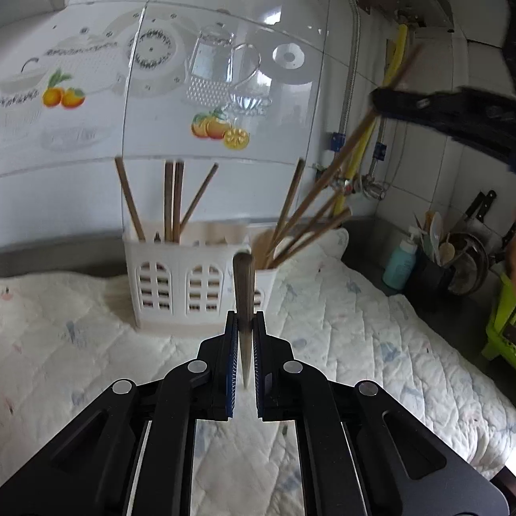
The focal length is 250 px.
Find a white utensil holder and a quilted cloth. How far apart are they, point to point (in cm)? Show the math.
White utensil holder: pixel (181, 285), depth ≈ 28.6 cm
Quilted cloth: pixel (58, 335), depth ≈ 25.9 cm
Difference across the image ≈ 20.7 cm
Depth difference = 28.6 - 25.9 = 2.7 cm
Distance = √(difference across the image² + depth difference²) = √(20.7² + 2.7²) = 20.9 cm
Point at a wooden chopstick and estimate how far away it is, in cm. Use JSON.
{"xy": [122, 174], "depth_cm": 19.2}
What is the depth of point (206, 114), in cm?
31.7
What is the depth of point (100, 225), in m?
0.319
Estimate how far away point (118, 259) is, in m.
0.334
